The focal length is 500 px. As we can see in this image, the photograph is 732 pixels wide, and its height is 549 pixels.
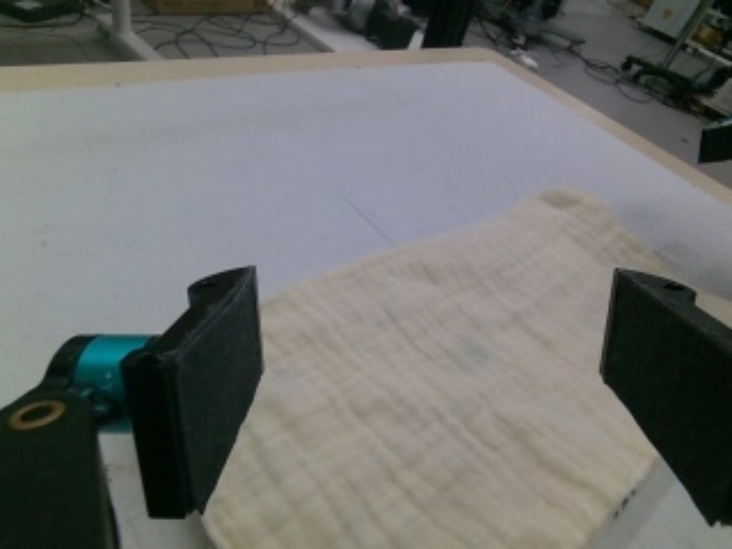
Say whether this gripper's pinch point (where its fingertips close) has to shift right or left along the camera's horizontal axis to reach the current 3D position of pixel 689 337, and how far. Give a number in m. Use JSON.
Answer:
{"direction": "right", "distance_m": 0.036}

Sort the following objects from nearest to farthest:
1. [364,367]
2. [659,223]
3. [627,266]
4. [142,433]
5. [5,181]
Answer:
[142,433]
[364,367]
[5,181]
[627,266]
[659,223]

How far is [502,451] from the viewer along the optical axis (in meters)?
0.19

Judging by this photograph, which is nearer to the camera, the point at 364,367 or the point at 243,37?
the point at 364,367

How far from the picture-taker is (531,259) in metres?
0.29

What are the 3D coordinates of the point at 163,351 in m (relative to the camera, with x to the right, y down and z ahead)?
(-0.027, 0.010, 0.068)

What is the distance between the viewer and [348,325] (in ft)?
0.73

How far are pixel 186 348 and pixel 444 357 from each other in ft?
0.54

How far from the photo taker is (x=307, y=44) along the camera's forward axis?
7.183ft

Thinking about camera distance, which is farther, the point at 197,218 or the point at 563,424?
the point at 197,218

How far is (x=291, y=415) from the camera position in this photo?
7.29 inches

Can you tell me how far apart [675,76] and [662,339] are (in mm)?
3751

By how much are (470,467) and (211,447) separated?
5.27 inches

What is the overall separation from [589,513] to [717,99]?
3550mm

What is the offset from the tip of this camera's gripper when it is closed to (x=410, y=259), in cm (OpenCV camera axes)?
(1.0, -1.5, 15.3)

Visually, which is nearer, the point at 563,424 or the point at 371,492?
the point at 371,492

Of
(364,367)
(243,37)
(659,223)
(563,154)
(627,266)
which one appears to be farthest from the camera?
(243,37)

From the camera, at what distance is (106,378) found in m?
0.07

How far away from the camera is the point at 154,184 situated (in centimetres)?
26.3

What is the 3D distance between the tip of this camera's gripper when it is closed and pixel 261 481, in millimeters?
94

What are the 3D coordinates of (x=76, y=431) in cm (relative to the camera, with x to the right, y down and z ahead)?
(-3.5, 1.9, 6.1)

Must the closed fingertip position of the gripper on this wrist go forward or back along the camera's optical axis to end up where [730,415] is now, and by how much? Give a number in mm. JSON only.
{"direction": "back", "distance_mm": 48}

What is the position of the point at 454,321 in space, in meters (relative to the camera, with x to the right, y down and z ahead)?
(0.043, 0.023, 0.240)

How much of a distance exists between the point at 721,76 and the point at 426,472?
379.0 centimetres

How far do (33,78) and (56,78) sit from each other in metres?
0.01

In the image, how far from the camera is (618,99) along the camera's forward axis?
276.8 cm

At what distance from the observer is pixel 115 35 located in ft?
5.50
